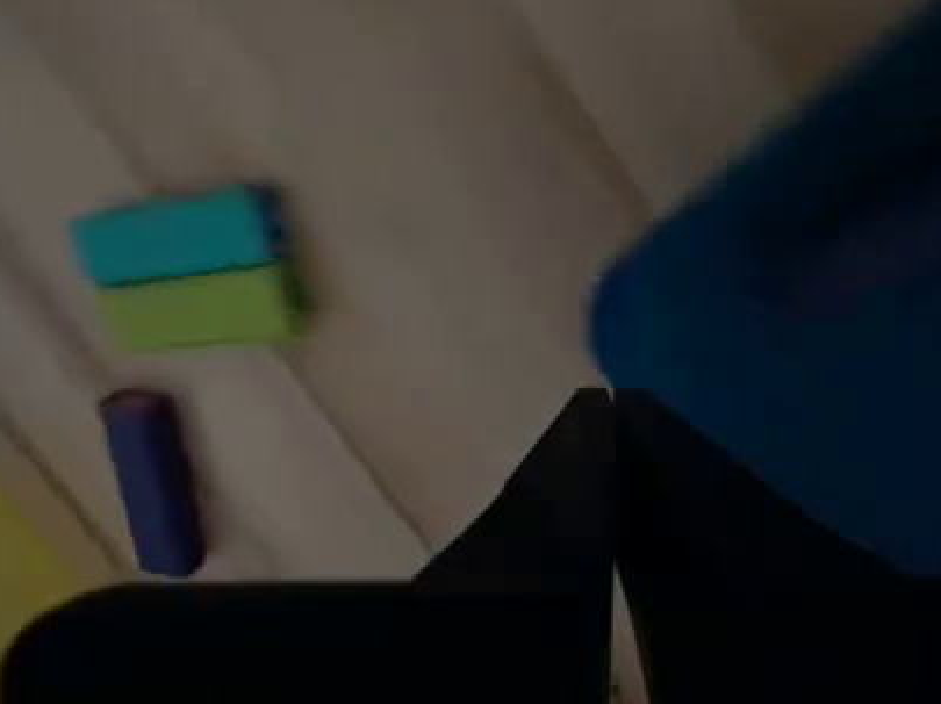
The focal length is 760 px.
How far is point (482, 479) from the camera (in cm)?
25.4
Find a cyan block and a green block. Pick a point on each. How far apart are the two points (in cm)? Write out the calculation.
Cyan block: at (212, 231), depth: about 23.6 cm
Green block: at (228, 307), depth: about 24.2 cm
Offset in the image plane: about 2.4 cm
Depth offset = 24.2 - 23.6 = 0.6 cm
Straight-line distance = sqrt(offset in the image plane^2 + depth offset^2) = sqrt(2.4^2 + 0.6^2) = 2.5 cm
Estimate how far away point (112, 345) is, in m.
0.282
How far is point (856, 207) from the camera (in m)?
0.194
